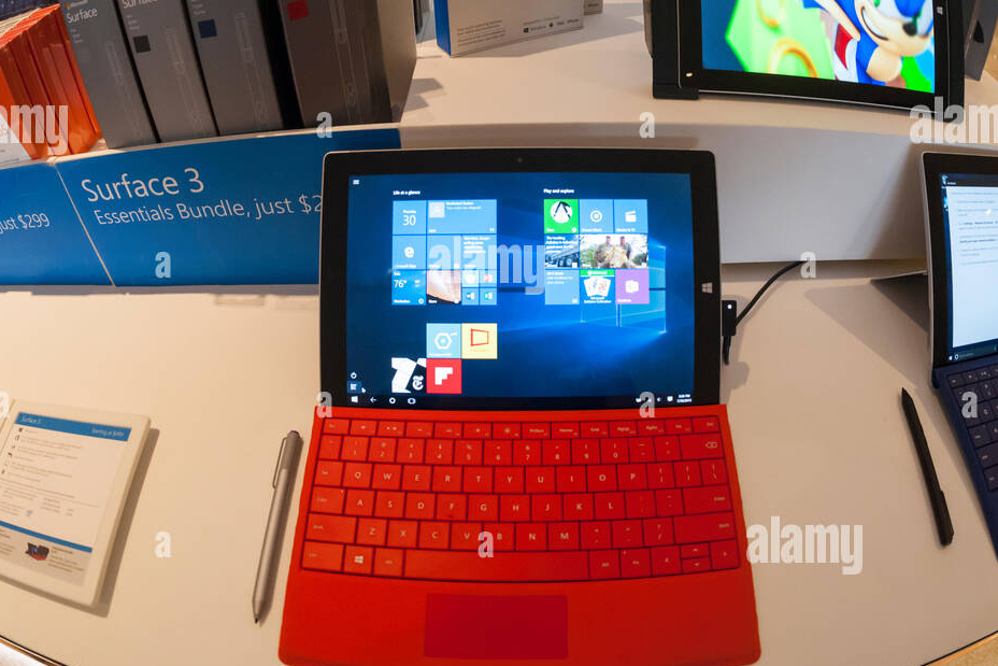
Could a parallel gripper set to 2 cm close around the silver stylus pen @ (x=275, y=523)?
yes
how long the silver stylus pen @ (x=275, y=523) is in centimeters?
12.5
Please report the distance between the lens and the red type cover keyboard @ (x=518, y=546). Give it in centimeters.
37.5
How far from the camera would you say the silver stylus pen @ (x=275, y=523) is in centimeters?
39.3
